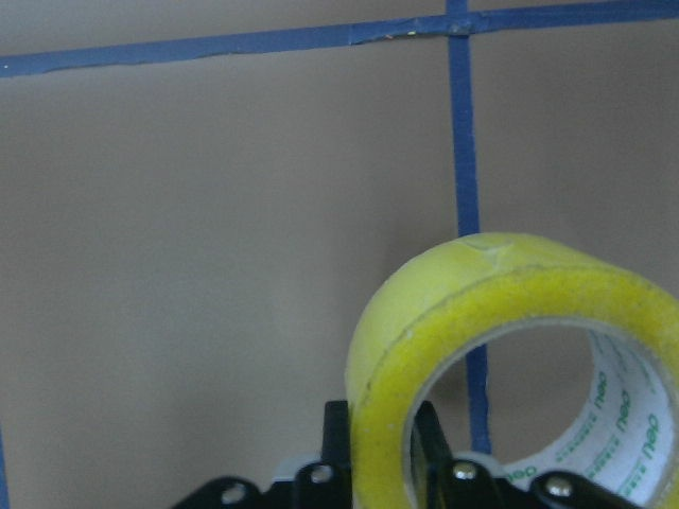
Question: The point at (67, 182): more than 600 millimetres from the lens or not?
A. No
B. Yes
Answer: A. No

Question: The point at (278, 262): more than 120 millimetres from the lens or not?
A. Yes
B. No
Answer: A. Yes

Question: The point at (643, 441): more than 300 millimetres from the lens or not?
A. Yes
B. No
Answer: B. No

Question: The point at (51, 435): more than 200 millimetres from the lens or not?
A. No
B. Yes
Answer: B. Yes

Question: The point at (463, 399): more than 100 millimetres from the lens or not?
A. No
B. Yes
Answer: B. Yes

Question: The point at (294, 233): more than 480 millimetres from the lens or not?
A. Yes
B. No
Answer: B. No

